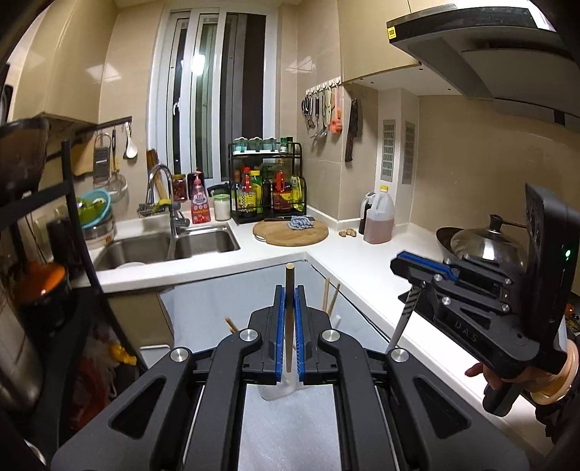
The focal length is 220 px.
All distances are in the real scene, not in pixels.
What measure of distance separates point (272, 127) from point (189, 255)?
89.4 cm

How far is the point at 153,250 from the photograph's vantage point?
1.002 meters

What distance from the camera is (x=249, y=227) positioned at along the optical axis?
3.603ft

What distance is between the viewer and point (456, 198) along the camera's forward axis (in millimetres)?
766

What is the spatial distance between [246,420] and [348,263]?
23.58 inches

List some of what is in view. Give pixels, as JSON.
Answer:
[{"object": "wooden chopstick", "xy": [289, 319]}]

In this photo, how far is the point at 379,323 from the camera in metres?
0.513

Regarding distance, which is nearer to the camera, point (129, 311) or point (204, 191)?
point (129, 311)

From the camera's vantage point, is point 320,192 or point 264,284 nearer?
point 264,284

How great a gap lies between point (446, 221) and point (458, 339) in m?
0.966

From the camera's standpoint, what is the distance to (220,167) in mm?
1249

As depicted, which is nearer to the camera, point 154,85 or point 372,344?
point 372,344

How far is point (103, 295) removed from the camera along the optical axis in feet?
1.850

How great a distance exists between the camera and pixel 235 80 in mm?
1079

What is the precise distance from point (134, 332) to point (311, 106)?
135.2 cm

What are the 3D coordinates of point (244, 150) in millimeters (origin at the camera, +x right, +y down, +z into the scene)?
(-234, -436, 1063)

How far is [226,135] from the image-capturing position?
1196mm

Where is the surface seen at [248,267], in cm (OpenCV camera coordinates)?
(-15.1, 11.6, 79.1)
